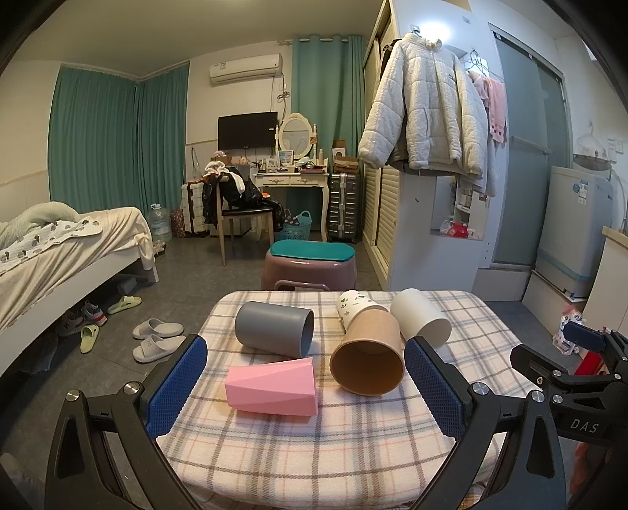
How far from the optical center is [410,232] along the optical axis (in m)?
1.226

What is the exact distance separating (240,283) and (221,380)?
1.408 m

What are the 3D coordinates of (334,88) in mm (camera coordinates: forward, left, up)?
(2189, -344, 2057)

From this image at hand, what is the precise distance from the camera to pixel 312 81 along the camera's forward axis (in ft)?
7.148

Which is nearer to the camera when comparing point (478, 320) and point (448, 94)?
point (478, 320)

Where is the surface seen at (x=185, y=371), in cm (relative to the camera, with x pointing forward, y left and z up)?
(8.3, 4.9, -4.2)

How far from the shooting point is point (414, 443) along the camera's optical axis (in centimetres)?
19.3

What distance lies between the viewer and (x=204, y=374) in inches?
11.55

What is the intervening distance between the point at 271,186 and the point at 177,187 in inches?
62.26

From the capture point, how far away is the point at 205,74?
219.5 centimetres

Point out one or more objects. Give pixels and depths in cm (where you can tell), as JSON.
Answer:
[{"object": "bed", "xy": [59, 259]}, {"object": "washing machine", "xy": [577, 232]}, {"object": "white patterned cup", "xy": [353, 305], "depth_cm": 35.8}, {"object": "teal cushion", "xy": [313, 250], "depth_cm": 88.6}, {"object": "hanging jacket", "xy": [424, 106], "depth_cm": 79.0}, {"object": "pink faceted cup", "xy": [272, 387], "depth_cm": 22.3}]

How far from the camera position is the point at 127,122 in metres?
2.326

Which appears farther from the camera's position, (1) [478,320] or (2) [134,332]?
(2) [134,332]

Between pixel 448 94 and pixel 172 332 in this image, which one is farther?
pixel 172 332

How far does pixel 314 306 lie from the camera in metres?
0.460

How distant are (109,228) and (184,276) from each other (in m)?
0.748

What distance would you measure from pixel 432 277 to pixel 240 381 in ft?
4.519

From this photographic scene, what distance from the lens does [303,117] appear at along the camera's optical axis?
7.527 feet
